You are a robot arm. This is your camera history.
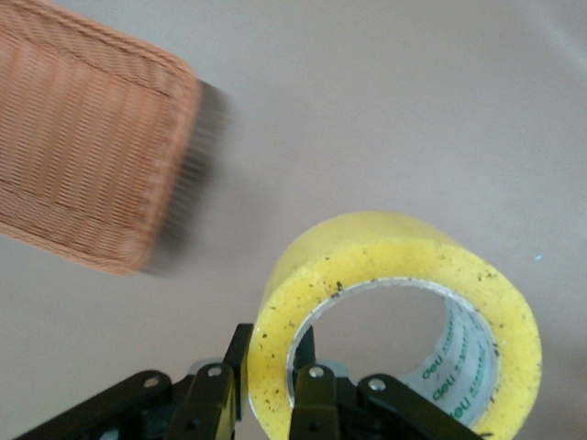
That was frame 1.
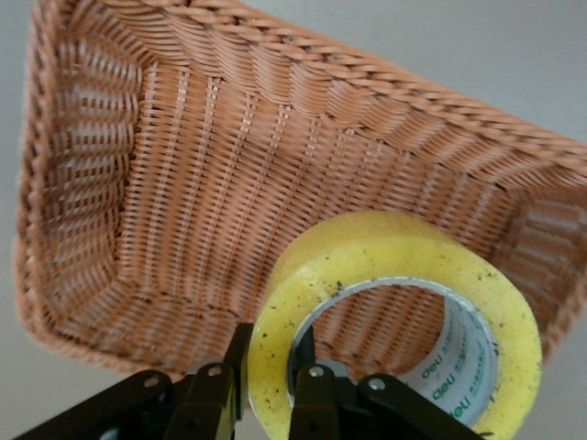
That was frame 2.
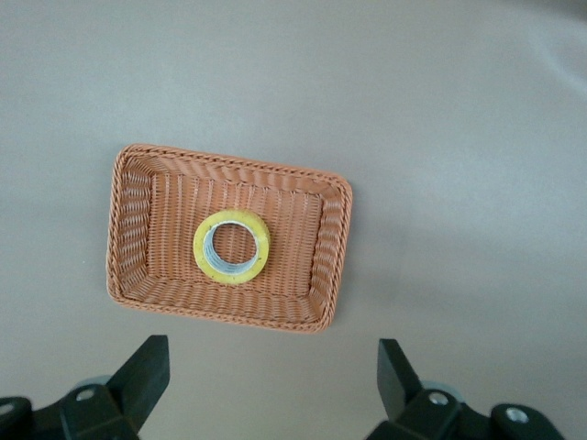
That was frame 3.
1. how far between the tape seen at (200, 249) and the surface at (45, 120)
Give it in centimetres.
32.2
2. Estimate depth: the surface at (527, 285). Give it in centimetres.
60.6
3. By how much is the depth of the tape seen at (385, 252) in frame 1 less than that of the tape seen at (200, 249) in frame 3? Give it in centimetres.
41.2
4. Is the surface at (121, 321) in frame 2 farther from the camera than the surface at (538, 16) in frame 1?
No.
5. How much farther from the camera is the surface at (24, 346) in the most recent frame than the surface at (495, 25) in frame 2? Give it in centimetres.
37.8
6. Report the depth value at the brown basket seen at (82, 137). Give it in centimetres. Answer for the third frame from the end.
42.5
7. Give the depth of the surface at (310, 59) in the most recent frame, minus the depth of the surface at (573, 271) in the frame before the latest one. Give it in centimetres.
32.8
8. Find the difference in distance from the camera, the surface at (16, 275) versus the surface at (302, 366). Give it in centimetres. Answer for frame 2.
9.3
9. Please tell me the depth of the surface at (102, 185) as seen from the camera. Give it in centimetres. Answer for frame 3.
56.8
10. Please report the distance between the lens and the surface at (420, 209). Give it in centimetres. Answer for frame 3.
58.4
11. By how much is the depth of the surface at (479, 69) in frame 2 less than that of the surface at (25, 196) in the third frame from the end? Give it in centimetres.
19.8
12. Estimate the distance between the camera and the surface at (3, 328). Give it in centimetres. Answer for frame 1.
46.8
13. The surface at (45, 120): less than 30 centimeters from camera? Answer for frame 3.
No.
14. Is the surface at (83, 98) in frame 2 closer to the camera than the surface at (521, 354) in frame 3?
Yes.
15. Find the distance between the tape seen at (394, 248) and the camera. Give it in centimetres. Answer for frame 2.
12.0
